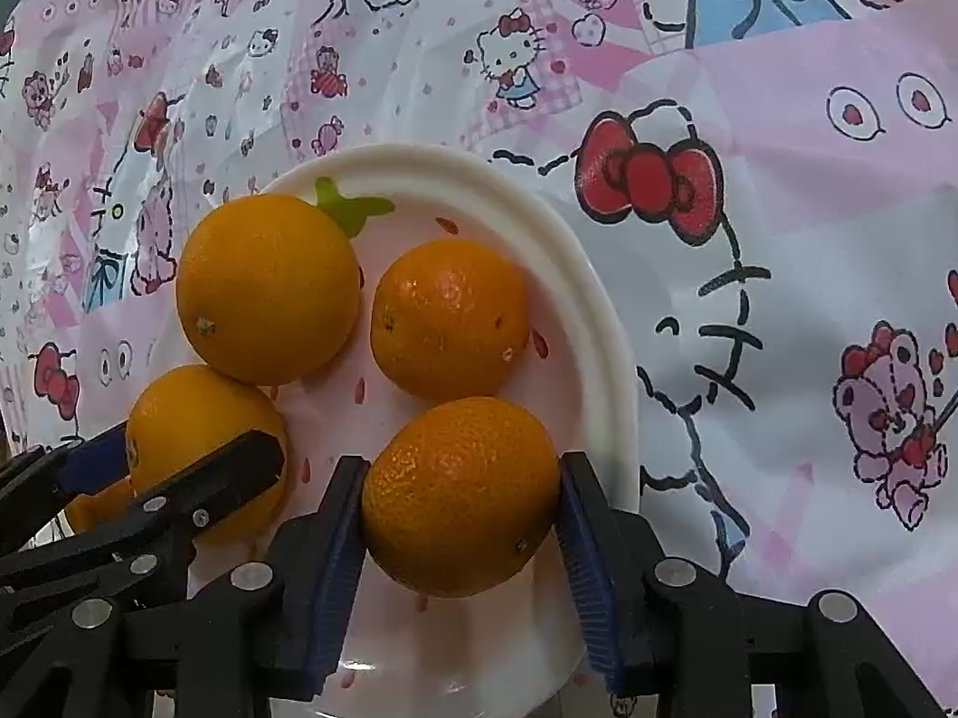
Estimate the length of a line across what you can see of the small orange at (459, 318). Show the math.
Physical span ≈ 4.0 cm
Endpoints: (371, 318), (527, 318)
Span in the image = 527 - 371 = 156 px
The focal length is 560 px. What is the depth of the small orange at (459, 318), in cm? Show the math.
Distance from the camera = focal length · physical span / span in the image = 560 · 4.0 / 156 = 14.4 cm
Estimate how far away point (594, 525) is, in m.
0.09
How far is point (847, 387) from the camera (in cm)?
10.5
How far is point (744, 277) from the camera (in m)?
0.12
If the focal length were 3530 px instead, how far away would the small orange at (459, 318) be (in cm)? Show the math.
Distance from the camera = focal length · physical span / span in the image = 3530 · 4.0 / 156 = 90.5 cm
